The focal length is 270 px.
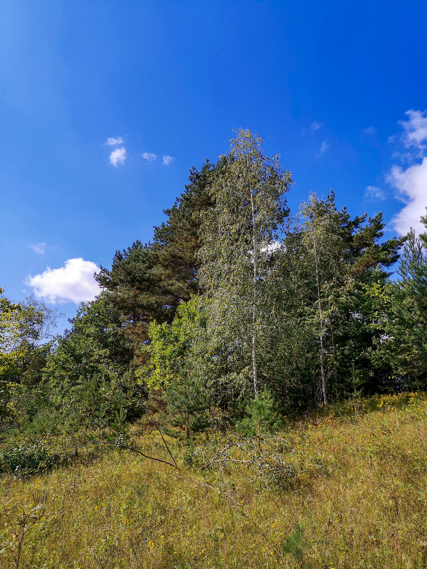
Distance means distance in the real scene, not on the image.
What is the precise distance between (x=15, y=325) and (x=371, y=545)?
16.8m

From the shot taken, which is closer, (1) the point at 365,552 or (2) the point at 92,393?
(1) the point at 365,552

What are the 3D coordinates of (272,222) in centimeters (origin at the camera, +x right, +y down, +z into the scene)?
(235, -248, 1068)

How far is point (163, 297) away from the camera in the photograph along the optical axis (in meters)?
19.1

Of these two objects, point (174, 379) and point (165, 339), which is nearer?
point (174, 379)

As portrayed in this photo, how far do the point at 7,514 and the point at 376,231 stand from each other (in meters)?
23.6

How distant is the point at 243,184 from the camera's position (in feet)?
36.9

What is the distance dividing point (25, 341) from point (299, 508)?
18.4 metres

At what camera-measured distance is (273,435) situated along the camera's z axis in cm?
731

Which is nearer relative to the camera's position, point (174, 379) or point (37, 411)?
point (174, 379)

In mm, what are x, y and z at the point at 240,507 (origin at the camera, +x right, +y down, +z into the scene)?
(444, 3724, 4465)

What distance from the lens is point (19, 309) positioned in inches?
587

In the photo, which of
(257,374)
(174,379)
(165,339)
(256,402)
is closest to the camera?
(256,402)

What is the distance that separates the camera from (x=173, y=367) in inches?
572

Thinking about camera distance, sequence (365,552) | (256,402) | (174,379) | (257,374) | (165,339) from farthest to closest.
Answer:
(165,339)
(174,379)
(257,374)
(256,402)
(365,552)

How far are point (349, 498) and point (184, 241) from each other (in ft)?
50.7

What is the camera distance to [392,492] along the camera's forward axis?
162 inches

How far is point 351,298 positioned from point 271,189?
664 cm

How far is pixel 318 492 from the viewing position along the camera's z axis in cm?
465

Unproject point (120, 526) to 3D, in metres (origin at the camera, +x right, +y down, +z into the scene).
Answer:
(-1.38, 3.61, 3.99)

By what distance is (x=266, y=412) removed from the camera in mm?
8047

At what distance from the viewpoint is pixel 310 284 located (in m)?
15.1

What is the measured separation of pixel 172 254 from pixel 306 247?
855 centimetres
